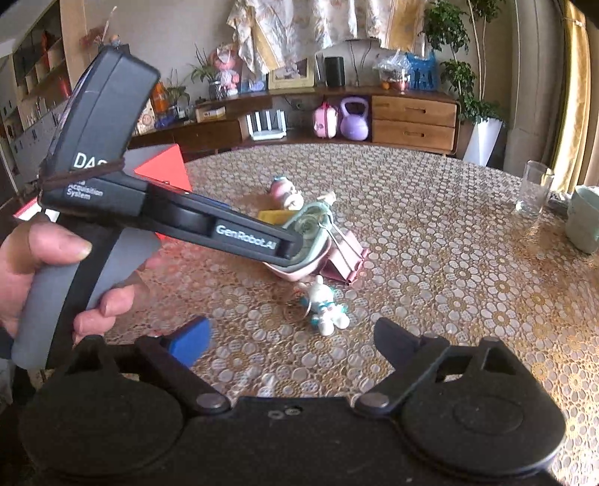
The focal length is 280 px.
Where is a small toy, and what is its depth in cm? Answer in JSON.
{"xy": [329, 316], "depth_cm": 21.9}
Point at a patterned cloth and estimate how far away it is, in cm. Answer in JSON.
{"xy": [454, 265], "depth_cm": 26.4}
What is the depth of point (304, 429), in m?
0.049
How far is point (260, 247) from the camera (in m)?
0.148
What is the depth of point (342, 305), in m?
0.244
